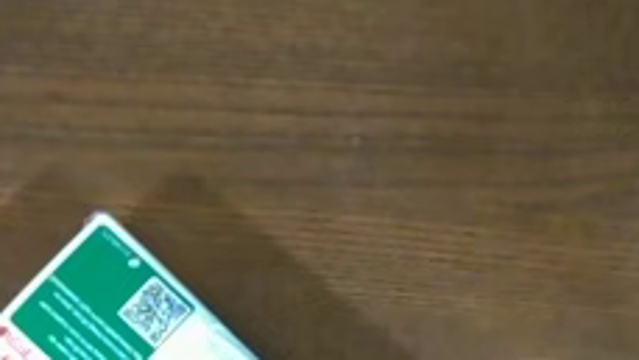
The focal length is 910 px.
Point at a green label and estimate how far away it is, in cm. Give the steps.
Position in the image: (101, 311)
Opposite edges: (56, 270), (147, 355)
Apparent size = sqrt((147 - 56)^2 + (355 - 270)^2) = 125 px
True size: about 3.2 cm
Depth = focal length * true size / apparent size = 910 * 3.2 / 125 = 23.3 cm
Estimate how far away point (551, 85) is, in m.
0.276
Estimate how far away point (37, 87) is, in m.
0.262
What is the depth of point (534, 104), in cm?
27.5
